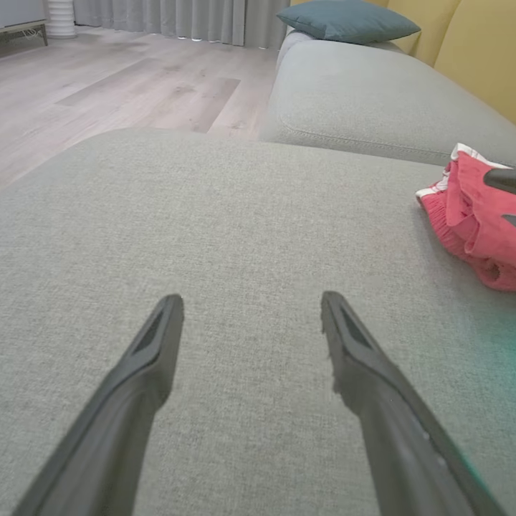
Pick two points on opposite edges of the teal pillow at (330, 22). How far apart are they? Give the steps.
Actual size ≈ 56.8 cm
Endpoints: (284, 22), (412, 22)
Size in the image = 412 − 284 = 128 px
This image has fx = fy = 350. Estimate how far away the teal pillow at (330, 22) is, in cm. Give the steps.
Distance = focal length × actual size ÷ size in the image = 350 × 56.8 ÷ 128 = 155.3 cm
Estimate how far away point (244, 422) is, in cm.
17.2
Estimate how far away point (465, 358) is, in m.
0.204
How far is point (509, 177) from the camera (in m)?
0.255
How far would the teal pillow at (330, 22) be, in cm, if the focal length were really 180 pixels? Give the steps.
Distance = focal length × actual size ÷ size in the image = 180 × 56.8 ÷ 128 = 79.9 cm
